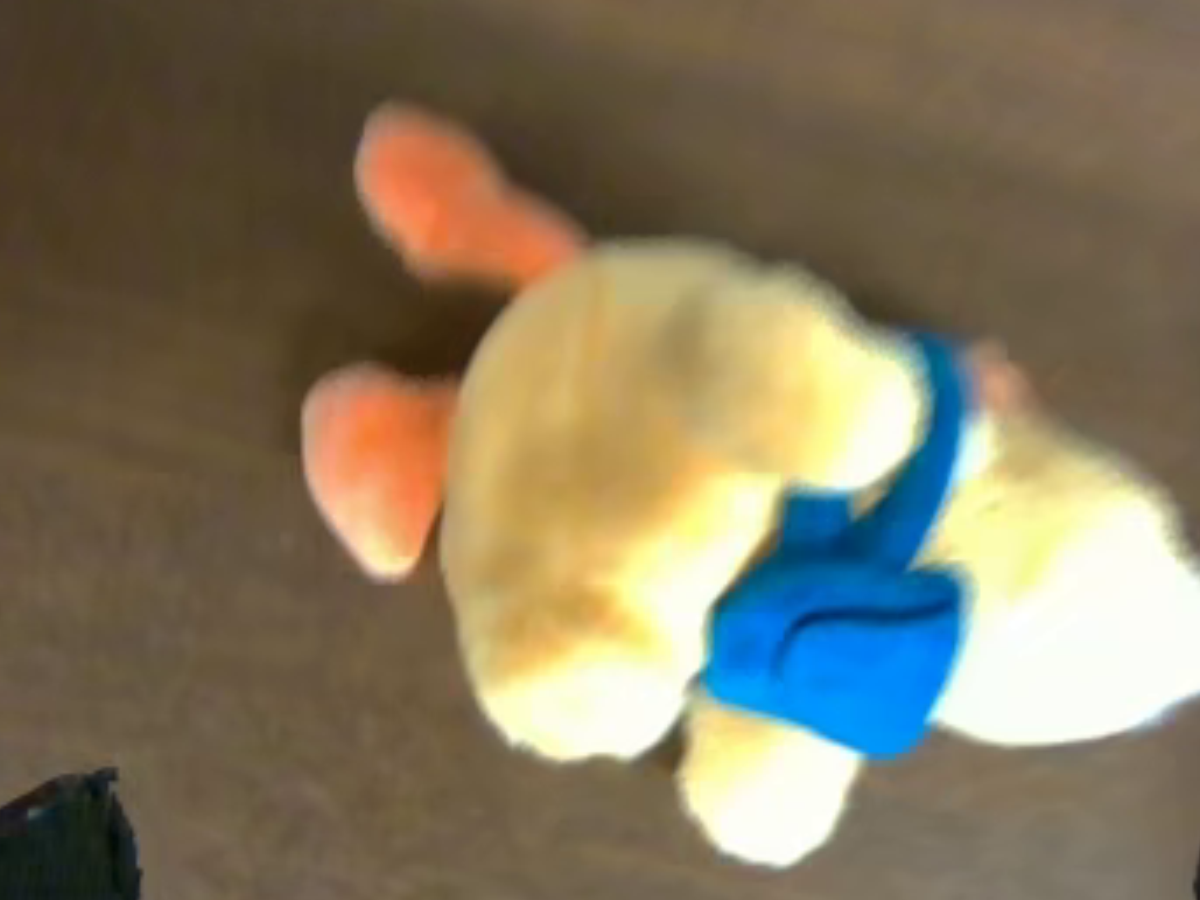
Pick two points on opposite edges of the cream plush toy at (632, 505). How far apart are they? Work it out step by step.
Actual size ≈ 14.3 cm
Edges: (327, 378), (1147, 720)
Size in pixels = √((1147 - 327)² + (720 - 378)²) = 888 px
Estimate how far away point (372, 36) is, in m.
0.216
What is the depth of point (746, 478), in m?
0.144
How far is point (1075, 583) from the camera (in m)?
0.163
